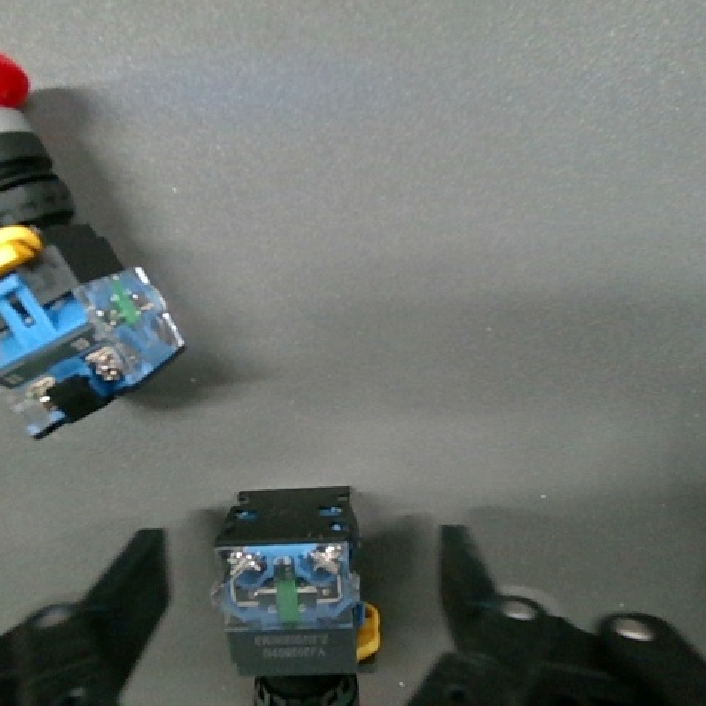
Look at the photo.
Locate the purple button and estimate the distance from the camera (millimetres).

I don't see any purple button in this image.

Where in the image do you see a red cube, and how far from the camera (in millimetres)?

I can't answer that: there isn't a red cube in the photo.

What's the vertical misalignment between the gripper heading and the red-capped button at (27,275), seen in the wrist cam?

Approximately 83 mm up.

